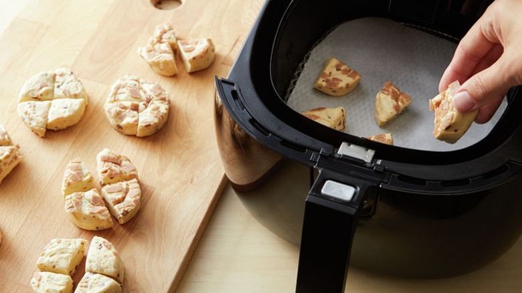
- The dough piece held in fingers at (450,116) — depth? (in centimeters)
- 84.4 centimeters
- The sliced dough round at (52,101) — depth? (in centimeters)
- 102.9 centimeters
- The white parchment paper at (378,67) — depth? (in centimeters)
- 100.2 centimeters
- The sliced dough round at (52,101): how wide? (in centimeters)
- 6.6 centimeters
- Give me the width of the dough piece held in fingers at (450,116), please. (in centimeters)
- 3.4 centimeters
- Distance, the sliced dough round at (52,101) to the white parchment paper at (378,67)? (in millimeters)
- 306 millimeters
